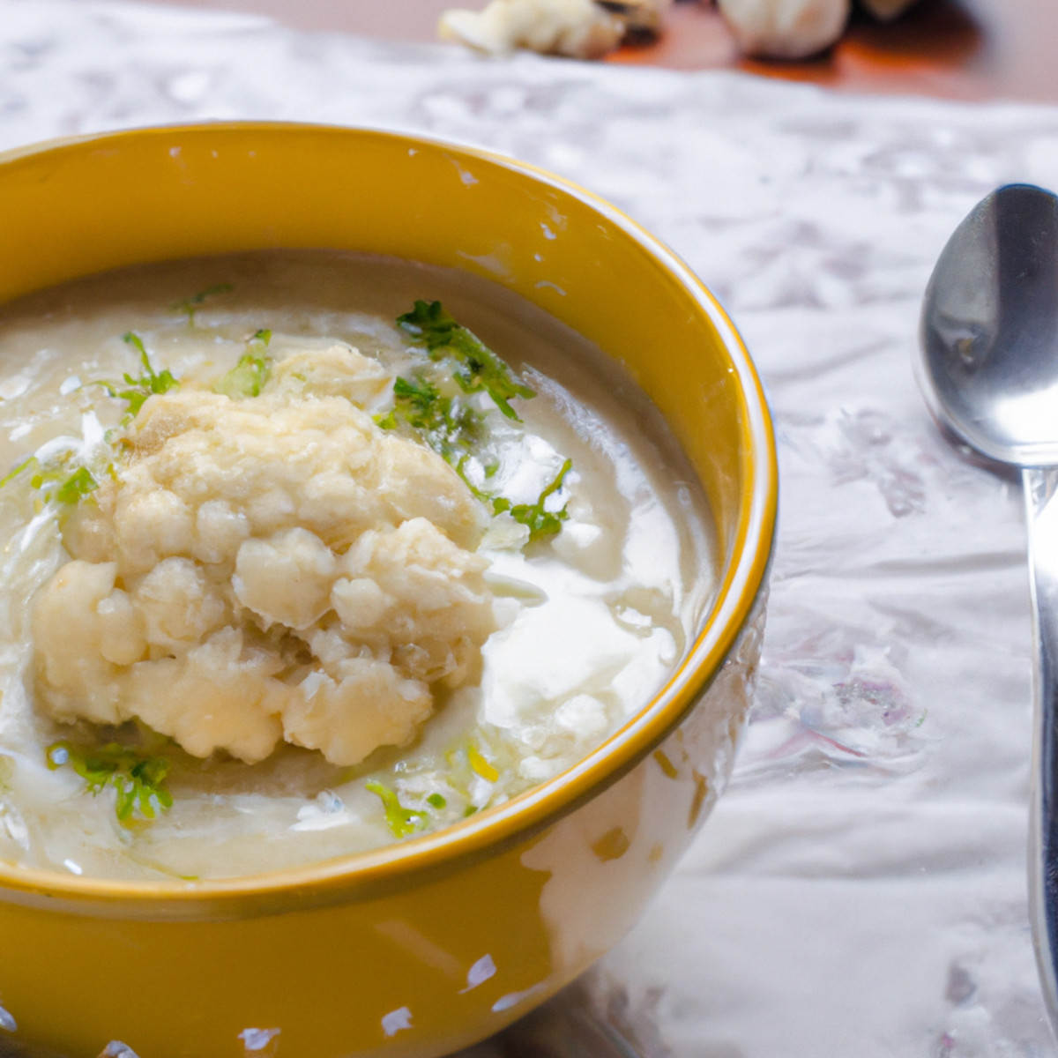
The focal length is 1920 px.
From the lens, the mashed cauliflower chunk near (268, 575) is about 9.4 inches away.
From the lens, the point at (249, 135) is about 12.1 inches away.
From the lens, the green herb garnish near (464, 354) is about 11.8 inches away.
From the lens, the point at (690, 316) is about 10.6 inches away.
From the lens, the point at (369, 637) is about 9.5 inches away.
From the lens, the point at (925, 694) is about 12.3 inches away.
